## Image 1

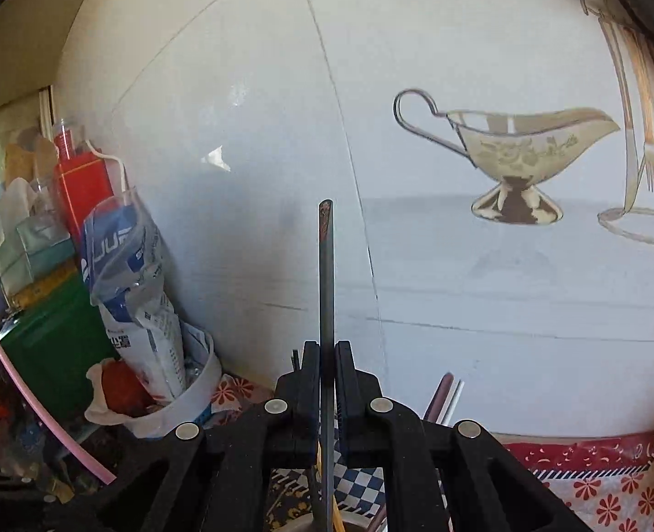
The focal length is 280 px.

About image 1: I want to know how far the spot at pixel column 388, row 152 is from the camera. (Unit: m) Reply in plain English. The depth is 0.155 metres.
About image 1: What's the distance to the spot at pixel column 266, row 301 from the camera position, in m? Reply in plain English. That's 0.278 metres.
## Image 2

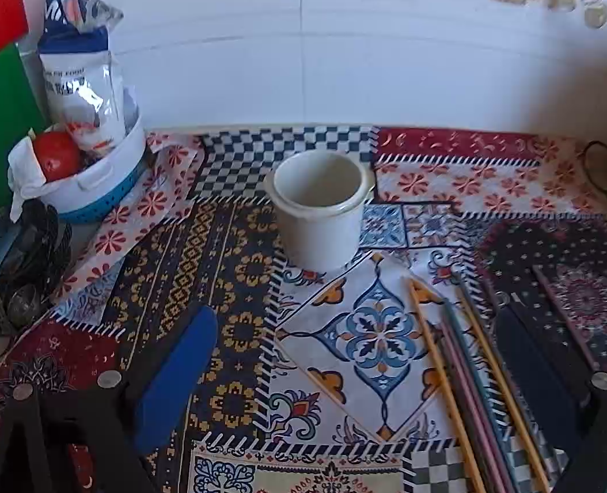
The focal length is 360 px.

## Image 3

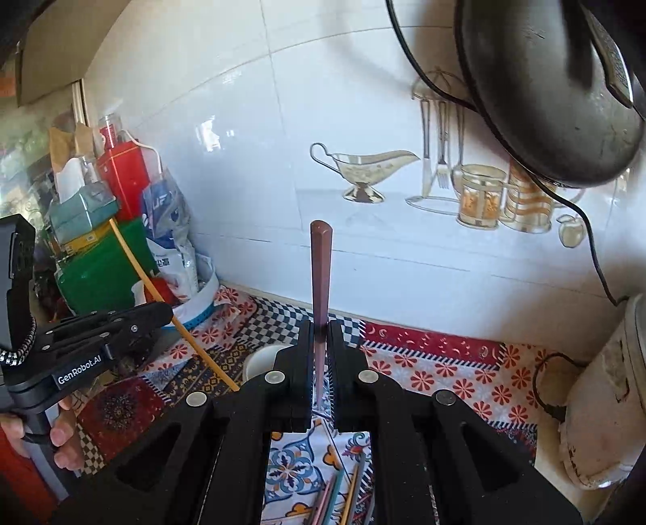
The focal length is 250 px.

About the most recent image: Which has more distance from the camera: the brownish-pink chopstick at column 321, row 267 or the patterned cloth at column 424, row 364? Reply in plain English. Looks like the patterned cloth.
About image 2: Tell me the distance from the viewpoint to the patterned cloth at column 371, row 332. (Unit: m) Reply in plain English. 0.331 metres.
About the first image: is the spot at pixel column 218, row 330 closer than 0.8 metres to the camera Yep
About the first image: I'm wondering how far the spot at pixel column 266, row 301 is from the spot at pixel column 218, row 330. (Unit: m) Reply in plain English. About 0.135 metres.
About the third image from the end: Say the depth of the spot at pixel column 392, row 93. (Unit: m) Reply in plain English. That's 0.136 metres.
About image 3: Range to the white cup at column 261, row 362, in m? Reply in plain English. Its depth is about 0.334 metres.
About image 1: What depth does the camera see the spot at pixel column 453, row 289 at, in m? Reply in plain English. Roughly 0.174 metres.
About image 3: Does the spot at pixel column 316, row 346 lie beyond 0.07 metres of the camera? Yep
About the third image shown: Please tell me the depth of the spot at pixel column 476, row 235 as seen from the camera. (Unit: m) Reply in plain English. The depth is 0.256 metres.
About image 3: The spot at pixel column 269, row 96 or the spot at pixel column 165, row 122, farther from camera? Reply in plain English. the spot at pixel column 165, row 122
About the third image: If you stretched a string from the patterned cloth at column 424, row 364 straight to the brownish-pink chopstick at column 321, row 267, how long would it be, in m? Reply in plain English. Roughly 0.370 metres in a straight line.
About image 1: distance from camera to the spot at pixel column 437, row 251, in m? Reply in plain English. I'd estimate 0.169 metres.
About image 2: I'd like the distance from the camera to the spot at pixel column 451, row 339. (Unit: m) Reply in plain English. I'd estimate 0.311 metres.
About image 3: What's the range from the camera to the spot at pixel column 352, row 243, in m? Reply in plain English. It's 0.353 metres away.
